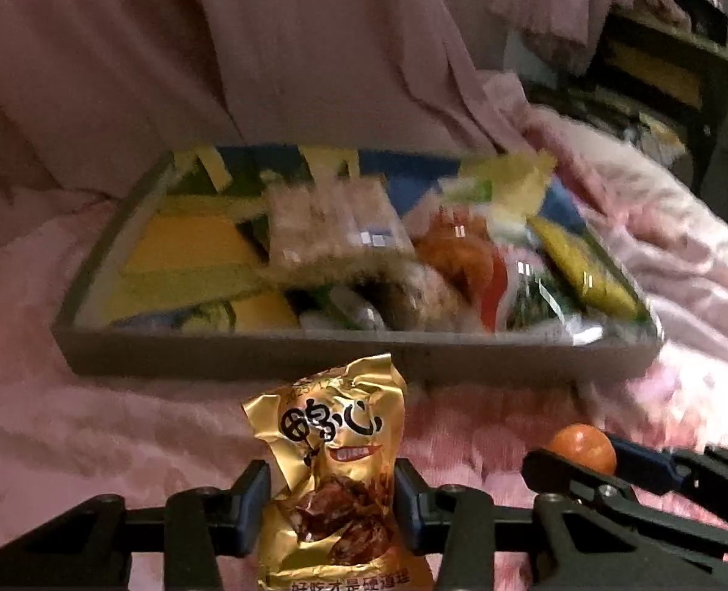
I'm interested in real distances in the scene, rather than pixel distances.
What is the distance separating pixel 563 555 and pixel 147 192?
1.209 feet

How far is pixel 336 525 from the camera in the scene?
124mm

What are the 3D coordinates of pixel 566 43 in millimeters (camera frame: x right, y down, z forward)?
(376, -478, 684)

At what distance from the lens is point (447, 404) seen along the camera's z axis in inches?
8.90

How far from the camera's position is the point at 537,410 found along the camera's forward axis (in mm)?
234

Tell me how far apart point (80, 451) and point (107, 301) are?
0.11 m

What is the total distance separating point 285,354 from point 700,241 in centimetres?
38.9

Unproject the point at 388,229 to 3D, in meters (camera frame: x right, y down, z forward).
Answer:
(0.013, -0.036, 0.245)

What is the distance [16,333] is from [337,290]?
0.20 m

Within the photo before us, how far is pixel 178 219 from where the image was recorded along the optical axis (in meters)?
0.34

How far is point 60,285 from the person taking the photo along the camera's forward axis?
10.03 inches

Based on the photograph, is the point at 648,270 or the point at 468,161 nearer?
the point at 648,270

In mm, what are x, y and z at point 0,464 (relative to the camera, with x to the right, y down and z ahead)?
(-173, 74, 152)

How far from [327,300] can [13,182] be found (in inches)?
14.23

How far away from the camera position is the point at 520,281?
0.27m

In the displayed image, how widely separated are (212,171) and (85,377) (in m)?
0.24

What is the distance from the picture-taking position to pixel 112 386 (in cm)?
20.3

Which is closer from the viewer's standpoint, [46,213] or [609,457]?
[609,457]

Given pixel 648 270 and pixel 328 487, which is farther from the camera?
pixel 648 270

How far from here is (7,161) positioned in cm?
32.6

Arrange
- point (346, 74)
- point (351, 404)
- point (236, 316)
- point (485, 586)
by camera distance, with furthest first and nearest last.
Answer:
point (346, 74) → point (236, 316) → point (351, 404) → point (485, 586)

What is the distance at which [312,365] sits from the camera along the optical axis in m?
0.21

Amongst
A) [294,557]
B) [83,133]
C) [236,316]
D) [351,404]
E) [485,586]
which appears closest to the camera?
[485,586]
